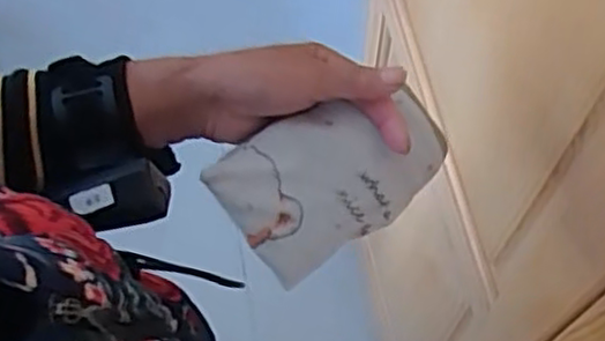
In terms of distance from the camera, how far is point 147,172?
45.1 centimetres

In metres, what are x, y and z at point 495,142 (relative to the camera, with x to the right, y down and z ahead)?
(0.355, -0.051, 1.433)

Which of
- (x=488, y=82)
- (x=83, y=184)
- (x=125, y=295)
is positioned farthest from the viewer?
(x=488, y=82)

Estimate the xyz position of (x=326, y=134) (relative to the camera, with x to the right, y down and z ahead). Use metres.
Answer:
(0.014, -0.022, 0.479)

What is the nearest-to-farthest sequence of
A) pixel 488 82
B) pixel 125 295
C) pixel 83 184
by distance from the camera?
pixel 125 295
pixel 83 184
pixel 488 82

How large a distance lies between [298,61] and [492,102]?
1046 mm

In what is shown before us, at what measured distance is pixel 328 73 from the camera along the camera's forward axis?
461 millimetres

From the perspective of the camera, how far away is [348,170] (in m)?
0.478

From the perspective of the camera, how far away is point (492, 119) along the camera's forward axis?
4.727 feet

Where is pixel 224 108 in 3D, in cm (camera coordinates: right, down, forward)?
(-4.5, -3.6, 46.0)

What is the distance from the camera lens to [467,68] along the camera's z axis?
4.777ft

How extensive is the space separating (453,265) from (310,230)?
0.350 metres

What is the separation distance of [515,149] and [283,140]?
3.381 feet

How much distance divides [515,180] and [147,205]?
107.2 centimetres

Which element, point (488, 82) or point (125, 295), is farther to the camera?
point (488, 82)

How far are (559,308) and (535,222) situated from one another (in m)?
0.064

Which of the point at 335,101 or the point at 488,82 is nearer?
the point at 335,101

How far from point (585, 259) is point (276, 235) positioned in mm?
187

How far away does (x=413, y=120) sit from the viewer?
500 millimetres

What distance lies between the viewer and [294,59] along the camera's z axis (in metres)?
0.464

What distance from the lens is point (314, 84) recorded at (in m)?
0.460

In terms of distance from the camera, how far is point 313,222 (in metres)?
0.471

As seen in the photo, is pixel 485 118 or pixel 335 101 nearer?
pixel 335 101
